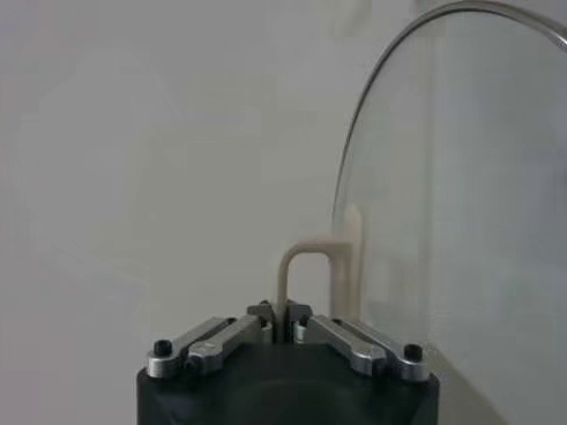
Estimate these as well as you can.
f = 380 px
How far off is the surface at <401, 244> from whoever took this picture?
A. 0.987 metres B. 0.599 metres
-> B
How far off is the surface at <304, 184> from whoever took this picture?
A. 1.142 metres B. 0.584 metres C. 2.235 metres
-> B
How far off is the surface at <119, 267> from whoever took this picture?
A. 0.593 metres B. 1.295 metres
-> A
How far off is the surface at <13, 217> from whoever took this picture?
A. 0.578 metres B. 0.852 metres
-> A
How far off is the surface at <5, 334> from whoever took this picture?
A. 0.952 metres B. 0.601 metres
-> B
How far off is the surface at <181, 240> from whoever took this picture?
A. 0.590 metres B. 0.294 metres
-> A
